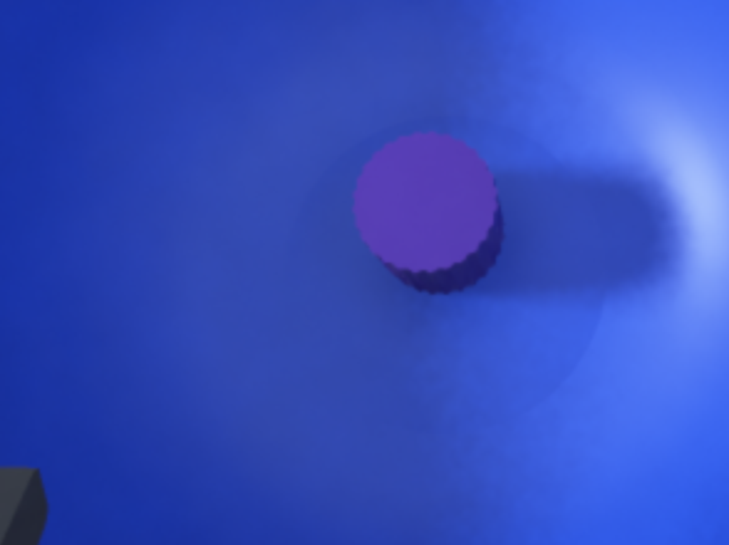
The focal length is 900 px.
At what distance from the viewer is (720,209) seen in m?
0.168

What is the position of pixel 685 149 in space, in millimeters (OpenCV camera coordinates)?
(62, -24, 172)

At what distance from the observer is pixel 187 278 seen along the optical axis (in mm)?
188

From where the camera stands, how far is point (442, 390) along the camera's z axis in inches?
7.13

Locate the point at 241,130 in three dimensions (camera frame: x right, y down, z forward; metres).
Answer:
(-0.026, -0.031, 0.192)

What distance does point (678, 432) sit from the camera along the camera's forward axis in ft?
0.534

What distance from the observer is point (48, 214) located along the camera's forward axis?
0.562 feet

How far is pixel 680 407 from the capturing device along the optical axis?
16.4 cm

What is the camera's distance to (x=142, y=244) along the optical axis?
0.184m

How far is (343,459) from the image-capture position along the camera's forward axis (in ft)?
0.592
